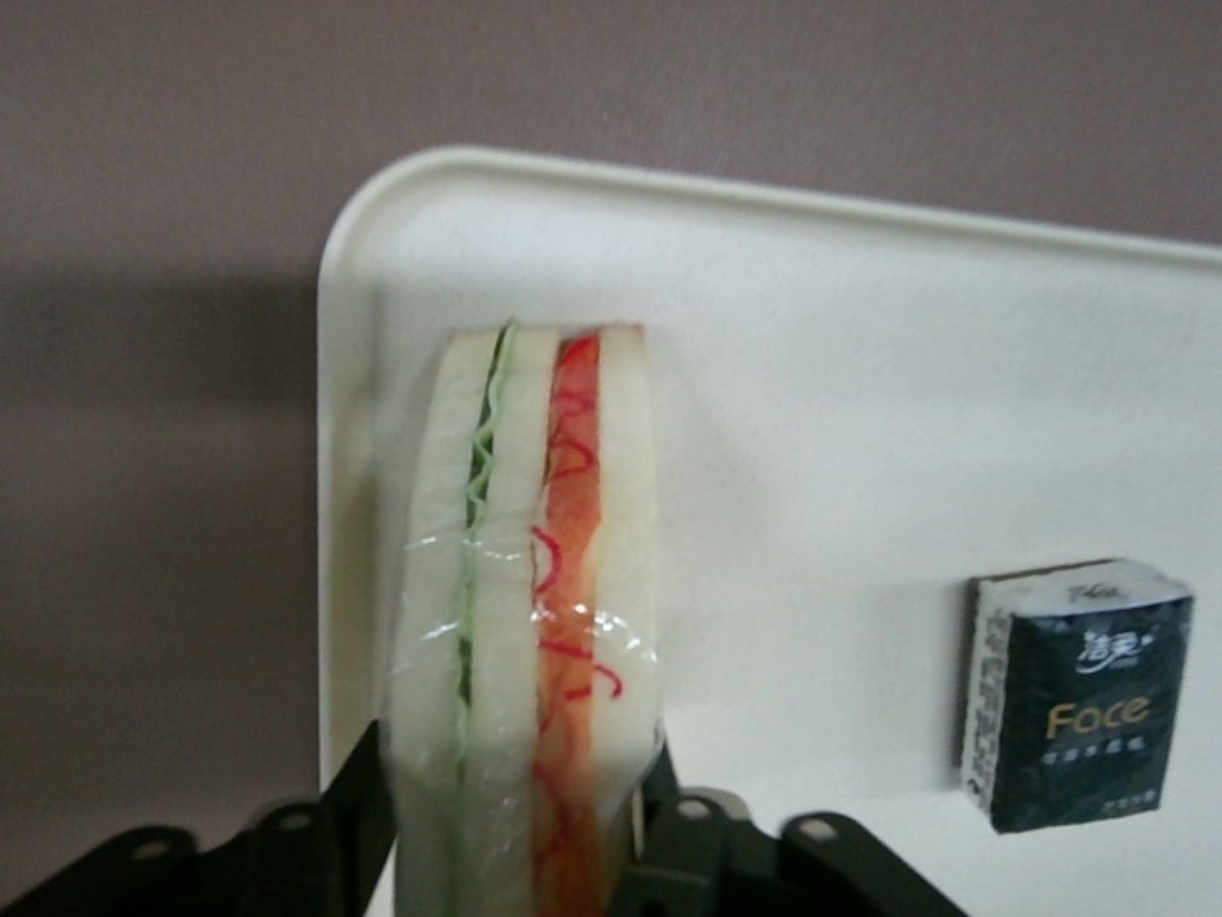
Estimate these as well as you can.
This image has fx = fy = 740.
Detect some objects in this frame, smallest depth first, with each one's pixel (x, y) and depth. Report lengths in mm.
- black tissue pack: [1075, 677]; 190 mm
- white tray: [863, 411]; 202 mm

